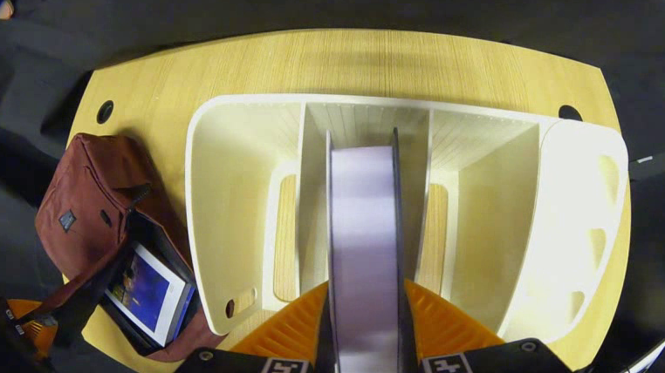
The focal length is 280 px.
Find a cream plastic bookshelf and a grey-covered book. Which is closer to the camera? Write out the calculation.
Cream plastic bookshelf: pixel (234, 199), depth ≈ 25.0 cm
Grey-covered book: pixel (363, 268), depth ≈ 12.6 cm
Compare the depths: 12.6 < 25.0
Closer: grey-covered book
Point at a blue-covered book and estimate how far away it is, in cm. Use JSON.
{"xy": [148, 292], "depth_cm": 27.4}
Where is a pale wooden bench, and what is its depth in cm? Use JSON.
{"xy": [355, 58], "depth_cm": 37.9}
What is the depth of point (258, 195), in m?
0.31
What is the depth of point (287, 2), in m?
0.28
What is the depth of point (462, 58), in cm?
37.7
